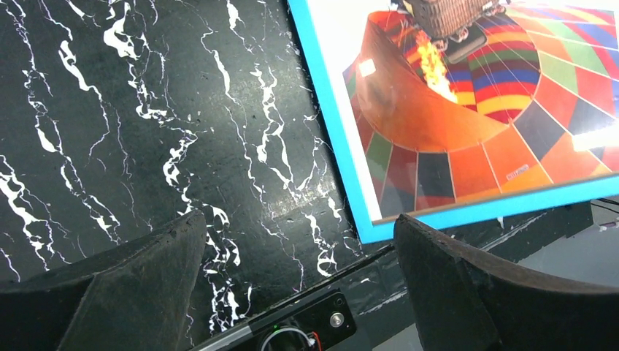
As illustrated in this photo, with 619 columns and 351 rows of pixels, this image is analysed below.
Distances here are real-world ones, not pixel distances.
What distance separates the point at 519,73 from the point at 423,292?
0.360 metres

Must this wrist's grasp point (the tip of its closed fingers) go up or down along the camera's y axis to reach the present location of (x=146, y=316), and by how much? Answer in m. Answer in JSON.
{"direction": "down", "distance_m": 0.024}

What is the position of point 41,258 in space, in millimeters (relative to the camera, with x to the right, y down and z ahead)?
(-281, 85, 333)

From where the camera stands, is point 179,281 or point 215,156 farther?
point 215,156

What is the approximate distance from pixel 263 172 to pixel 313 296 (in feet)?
0.585

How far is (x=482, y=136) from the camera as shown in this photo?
1.232 ft

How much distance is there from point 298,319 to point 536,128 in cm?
37.4

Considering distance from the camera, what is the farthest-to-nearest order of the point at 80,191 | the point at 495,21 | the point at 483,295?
the point at 495,21, the point at 80,191, the point at 483,295

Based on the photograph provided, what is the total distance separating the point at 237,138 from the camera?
37.4 cm

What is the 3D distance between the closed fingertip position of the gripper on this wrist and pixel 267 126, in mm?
250

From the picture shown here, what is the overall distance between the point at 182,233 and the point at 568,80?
43.6 centimetres

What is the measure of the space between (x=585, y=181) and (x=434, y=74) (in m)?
0.212

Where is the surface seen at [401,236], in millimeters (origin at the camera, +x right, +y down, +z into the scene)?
(42, 25, 137)

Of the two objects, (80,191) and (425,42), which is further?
(425,42)

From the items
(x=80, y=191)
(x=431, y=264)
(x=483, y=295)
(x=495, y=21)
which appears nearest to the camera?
(x=483, y=295)

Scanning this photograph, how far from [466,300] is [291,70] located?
34.6cm

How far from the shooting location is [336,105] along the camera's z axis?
15.41 inches

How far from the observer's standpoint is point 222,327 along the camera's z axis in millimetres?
391

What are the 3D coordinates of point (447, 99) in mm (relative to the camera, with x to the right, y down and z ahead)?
(173, -96, 378)

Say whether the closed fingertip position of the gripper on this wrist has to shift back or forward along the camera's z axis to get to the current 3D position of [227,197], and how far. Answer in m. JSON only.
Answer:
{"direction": "forward", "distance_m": 0.228}

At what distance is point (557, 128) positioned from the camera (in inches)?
14.15

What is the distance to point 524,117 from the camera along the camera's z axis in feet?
1.196

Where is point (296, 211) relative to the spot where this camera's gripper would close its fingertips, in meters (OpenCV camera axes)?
(-0.007, 0.024, 0.252)

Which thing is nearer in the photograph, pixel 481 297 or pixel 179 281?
pixel 481 297

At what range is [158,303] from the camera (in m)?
0.101

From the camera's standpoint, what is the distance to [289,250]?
1.326ft

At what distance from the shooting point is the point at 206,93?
0.361 m
